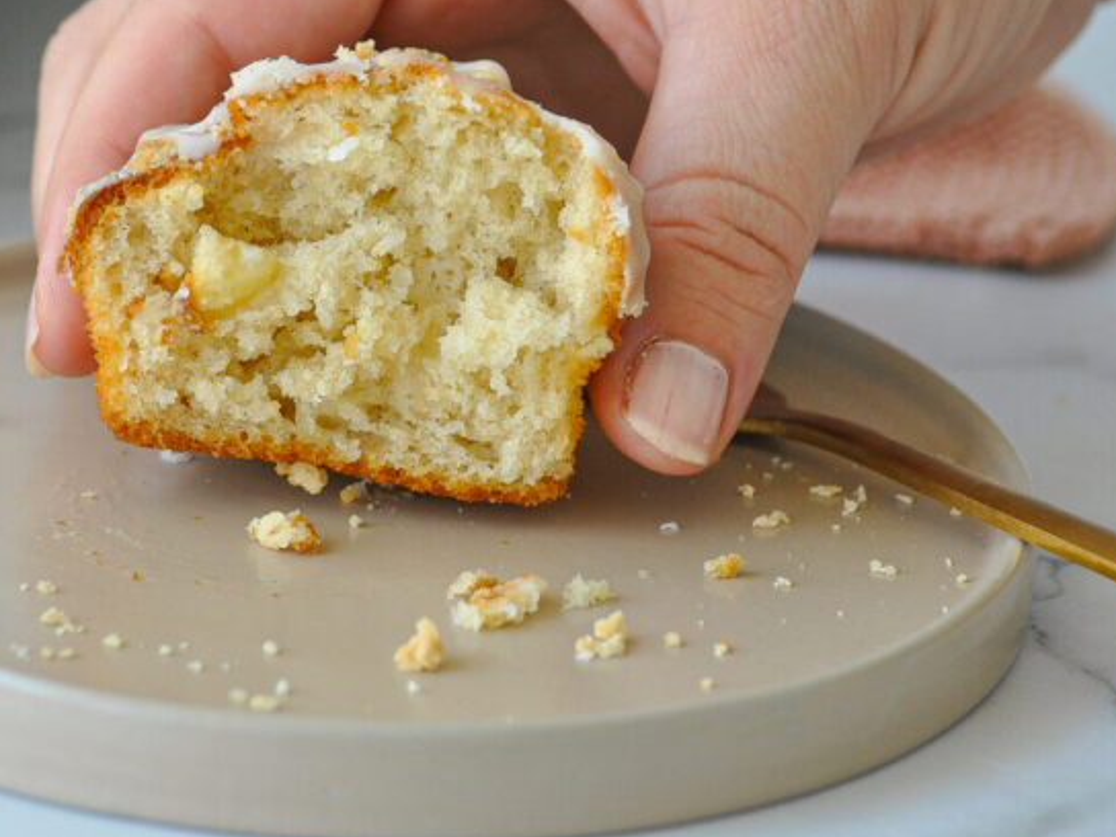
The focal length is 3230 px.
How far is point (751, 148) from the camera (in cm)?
39.9
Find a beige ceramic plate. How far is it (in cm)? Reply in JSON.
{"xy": [337, 614], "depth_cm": 37.3}
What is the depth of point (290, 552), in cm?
38.8
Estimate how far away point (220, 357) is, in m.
0.398
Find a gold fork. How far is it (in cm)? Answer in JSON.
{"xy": [1067, 534], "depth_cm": 37.6}
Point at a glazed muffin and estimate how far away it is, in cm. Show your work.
Pixel: (364, 273)
Opposite edges: (70, 269), (641, 277)
Span in the image = √((641 − 70)² + (277 − 269)²) = 571 px
True span ≈ 7.0 cm
Distance = focal length × true span / span in the image = 3230 × 7.0 / 571 = 39.6 cm
